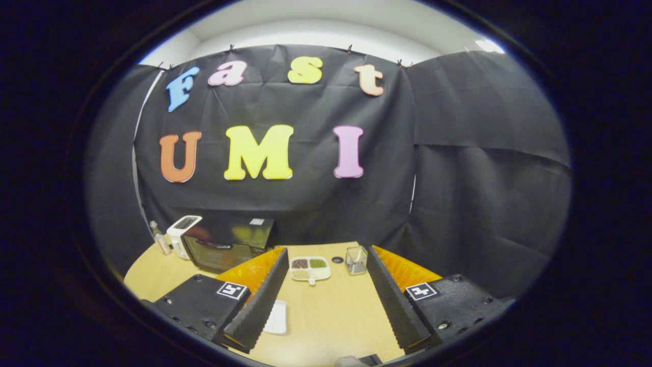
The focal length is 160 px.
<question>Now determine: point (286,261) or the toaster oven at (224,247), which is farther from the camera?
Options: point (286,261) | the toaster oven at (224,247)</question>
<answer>the toaster oven at (224,247)</answer>
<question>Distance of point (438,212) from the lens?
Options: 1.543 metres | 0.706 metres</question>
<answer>0.706 metres</answer>
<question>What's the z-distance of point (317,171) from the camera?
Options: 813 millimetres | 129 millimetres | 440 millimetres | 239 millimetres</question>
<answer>813 millimetres</answer>
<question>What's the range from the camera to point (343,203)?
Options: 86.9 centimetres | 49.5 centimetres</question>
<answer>86.9 centimetres</answer>
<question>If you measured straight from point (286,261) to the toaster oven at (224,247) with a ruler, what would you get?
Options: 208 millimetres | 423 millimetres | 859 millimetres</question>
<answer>423 millimetres</answer>
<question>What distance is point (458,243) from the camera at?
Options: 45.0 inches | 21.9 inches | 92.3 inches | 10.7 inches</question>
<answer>21.9 inches</answer>
